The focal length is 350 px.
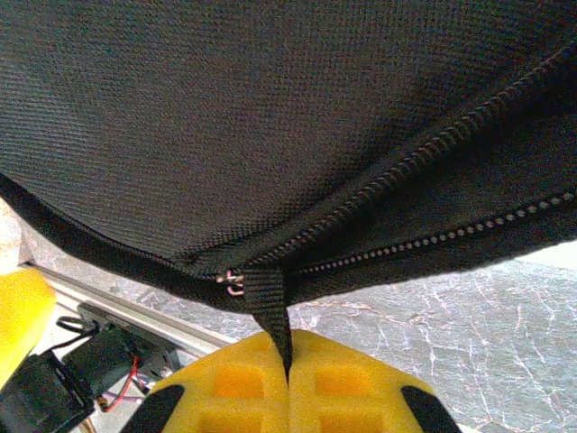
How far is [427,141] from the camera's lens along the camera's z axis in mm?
70

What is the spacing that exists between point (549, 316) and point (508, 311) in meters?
0.016

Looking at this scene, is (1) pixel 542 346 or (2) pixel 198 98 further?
(1) pixel 542 346

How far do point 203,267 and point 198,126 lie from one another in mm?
33

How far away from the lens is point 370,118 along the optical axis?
0.231ft

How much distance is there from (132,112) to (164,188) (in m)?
0.018

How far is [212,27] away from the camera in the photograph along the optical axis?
0.234 ft

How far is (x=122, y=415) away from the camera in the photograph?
0.556 meters

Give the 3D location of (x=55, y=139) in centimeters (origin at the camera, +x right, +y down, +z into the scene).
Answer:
(-5.6, -1.8, 8.3)

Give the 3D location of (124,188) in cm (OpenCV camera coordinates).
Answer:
(-4.0, -0.6, 8.3)

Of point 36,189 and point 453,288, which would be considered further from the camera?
point 453,288

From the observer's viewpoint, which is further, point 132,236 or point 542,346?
point 542,346

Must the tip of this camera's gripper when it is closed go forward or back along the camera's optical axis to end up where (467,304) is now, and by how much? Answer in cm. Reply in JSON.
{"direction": "forward", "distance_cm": 8.2}

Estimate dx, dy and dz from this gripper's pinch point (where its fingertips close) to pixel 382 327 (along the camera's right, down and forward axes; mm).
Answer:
(54, 33, 117)

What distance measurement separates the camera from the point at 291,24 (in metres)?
0.070

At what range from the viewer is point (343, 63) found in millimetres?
69

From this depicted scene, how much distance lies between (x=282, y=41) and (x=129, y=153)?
4.3cm

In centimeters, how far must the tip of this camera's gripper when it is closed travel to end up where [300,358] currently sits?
2.1

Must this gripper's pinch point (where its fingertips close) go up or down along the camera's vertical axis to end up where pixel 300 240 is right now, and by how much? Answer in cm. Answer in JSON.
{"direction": "up", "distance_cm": 2.9}

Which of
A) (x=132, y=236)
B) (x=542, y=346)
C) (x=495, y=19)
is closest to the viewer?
(x=495, y=19)

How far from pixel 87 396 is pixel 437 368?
0.337m

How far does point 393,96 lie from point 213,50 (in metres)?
0.038

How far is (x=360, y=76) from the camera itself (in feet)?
0.228

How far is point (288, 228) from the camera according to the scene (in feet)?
0.253

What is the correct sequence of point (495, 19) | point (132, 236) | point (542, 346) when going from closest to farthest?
point (495, 19), point (132, 236), point (542, 346)

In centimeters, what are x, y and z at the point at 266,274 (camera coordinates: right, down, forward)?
(-0.6, 1.4, 7.9)

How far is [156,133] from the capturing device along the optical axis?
0.258 ft
